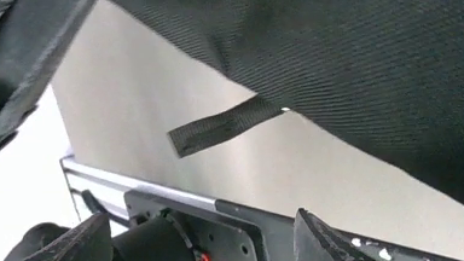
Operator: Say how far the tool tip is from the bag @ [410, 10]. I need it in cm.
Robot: 8 centimeters
